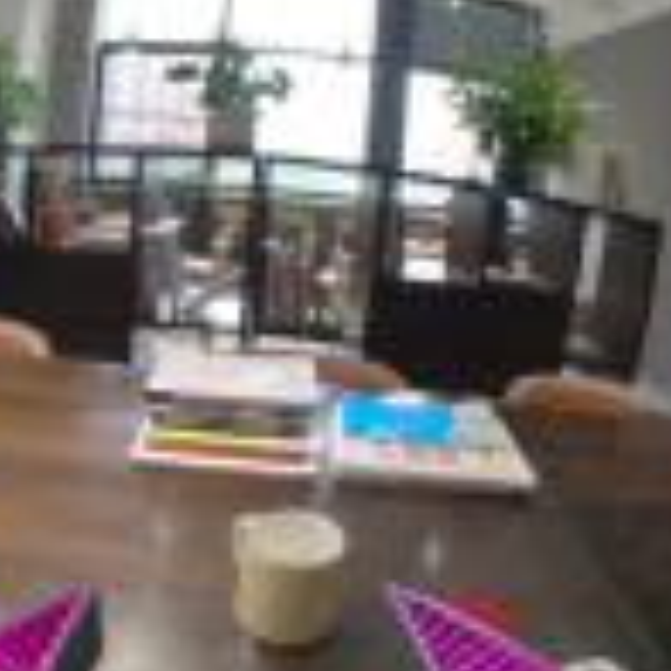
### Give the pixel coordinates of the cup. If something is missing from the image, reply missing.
x=290, y=578

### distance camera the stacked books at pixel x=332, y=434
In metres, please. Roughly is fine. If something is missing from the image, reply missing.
0.8 metres

